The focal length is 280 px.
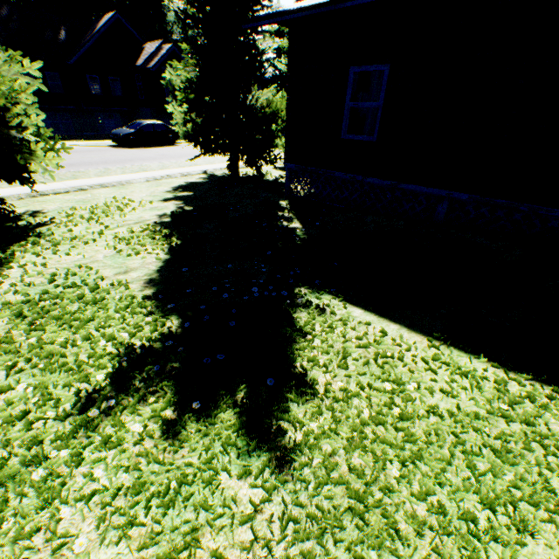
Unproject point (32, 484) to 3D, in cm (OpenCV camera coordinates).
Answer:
(-187, 155, 212)

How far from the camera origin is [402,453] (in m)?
2.41

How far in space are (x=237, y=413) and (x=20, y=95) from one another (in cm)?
793

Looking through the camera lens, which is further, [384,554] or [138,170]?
[138,170]

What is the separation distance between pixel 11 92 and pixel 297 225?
265 inches

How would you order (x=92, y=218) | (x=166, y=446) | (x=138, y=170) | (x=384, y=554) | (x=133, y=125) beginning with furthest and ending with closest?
(x=133, y=125) > (x=138, y=170) > (x=92, y=218) > (x=166, y=446) > (x=384, y=554)

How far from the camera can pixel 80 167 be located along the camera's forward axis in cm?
1329

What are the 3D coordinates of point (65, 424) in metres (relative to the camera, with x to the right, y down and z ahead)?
(-1.96, 1.33, 2.57)

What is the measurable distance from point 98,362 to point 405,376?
11.3 feet

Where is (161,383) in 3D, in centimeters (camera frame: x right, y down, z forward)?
(-122, 107, 287)

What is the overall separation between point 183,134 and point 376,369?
10.8 metres

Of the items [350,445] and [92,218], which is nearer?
[350,445]

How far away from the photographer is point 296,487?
2189mm

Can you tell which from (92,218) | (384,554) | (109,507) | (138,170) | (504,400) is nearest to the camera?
(384,554)

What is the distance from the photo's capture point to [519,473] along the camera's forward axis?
2309 millimetres

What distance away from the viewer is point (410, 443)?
251 cm

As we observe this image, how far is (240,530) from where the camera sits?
196 cm

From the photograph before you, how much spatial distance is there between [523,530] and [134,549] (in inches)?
104

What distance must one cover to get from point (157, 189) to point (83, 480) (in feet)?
31.7

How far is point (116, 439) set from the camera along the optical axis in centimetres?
246

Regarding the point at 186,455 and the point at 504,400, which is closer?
the point at 186,455

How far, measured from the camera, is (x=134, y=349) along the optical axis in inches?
131

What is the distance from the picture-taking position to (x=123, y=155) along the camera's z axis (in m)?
16.7
